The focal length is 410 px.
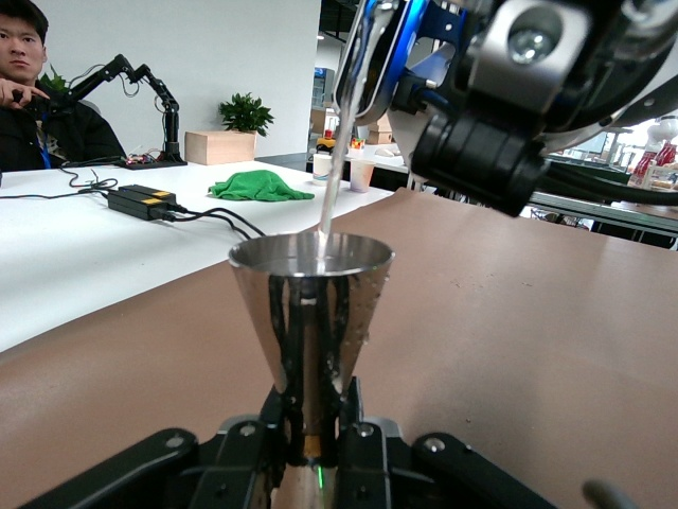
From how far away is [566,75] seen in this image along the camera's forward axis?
0.476 feet

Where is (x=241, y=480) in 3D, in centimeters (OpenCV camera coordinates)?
(-2.2, 4.9, 8.9)

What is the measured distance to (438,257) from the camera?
2.371 feet

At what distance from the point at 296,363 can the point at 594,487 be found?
11.53 inches

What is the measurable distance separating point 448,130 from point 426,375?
0.908ft

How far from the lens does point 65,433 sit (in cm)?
27.5

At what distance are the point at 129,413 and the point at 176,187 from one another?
778 millimetres

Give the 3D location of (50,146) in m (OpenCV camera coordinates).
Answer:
(-1.055, -0.405, 1.470)

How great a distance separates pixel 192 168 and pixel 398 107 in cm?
113.9

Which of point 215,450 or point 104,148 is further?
point 104,148

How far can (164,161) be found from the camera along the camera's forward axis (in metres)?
1.22

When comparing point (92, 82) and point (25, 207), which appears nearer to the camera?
point (25, 207)

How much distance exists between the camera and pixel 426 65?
0.715 feet

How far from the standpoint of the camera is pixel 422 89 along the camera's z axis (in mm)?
209

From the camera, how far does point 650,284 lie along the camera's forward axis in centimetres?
73.3

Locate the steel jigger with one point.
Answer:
(309, 308)

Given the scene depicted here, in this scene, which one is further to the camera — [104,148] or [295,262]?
[104,148]

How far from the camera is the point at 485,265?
0.71m
